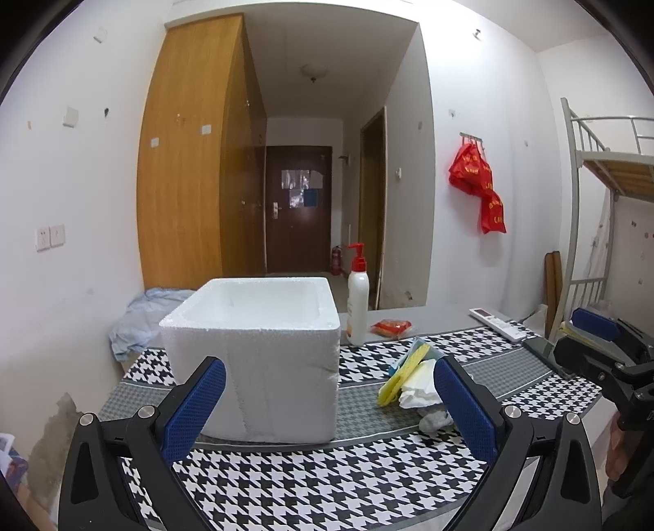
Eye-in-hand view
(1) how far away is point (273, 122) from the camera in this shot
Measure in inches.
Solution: About 131 inches from the camera.
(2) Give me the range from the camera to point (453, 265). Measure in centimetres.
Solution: It's roughly 150 centimetres from the lens.
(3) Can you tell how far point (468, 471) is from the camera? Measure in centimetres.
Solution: 19 centimetres.
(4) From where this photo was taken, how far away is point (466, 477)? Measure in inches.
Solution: 7 inches from the camera.
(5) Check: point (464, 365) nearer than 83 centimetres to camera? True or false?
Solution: True
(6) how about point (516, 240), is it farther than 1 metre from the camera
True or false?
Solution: True
